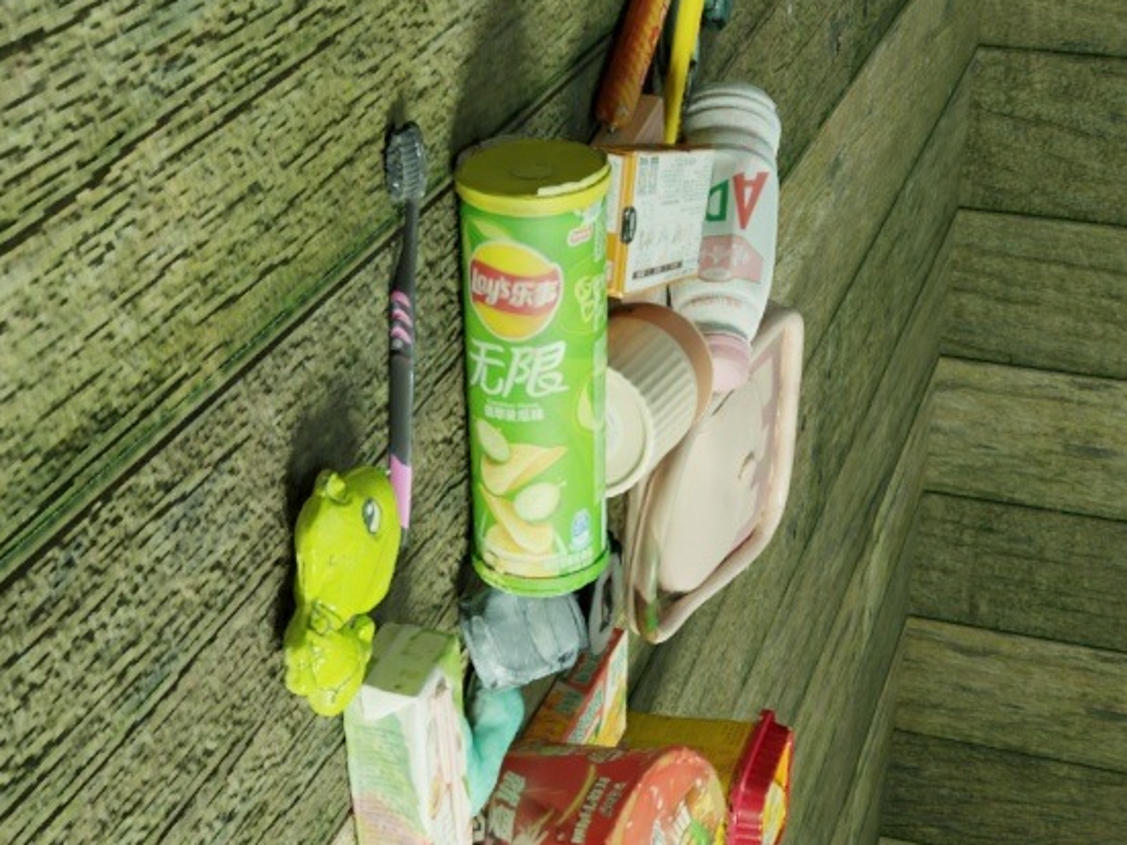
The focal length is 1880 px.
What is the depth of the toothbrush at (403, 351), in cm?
80.5
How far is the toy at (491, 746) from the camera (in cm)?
98.4
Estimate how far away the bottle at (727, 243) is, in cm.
115.3
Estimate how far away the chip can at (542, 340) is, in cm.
89.9
